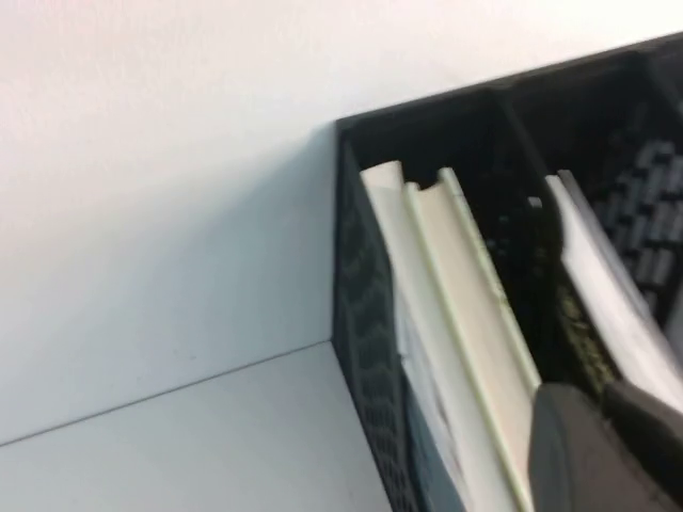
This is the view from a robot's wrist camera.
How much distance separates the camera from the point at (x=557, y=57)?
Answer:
372 mm.
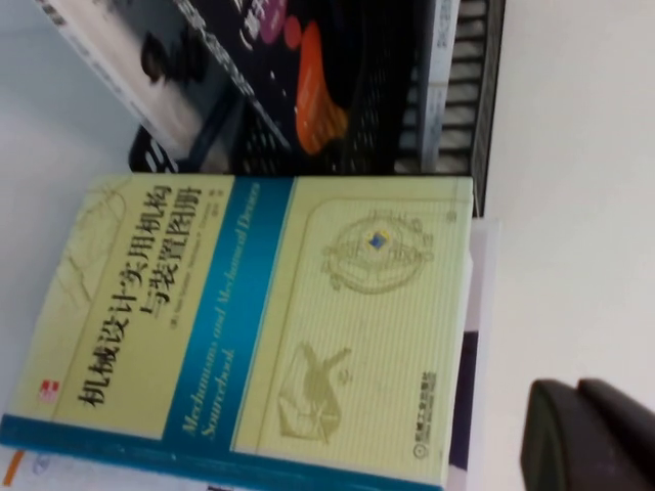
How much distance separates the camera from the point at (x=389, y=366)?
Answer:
321 mm.
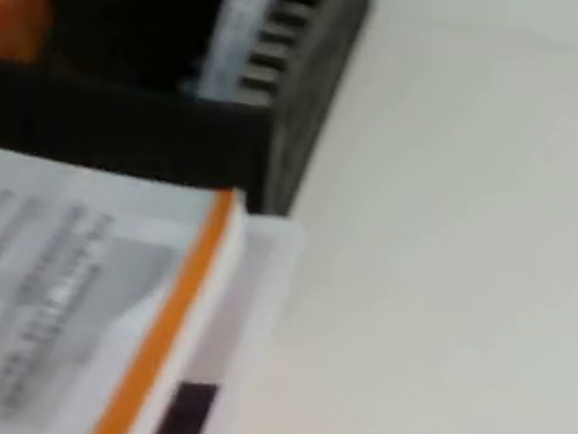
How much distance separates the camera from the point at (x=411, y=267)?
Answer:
460 mm.
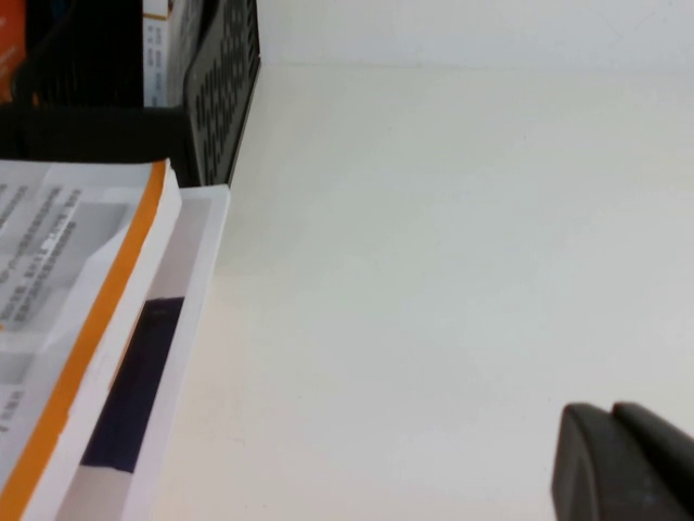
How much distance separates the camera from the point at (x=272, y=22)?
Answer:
544 mm.
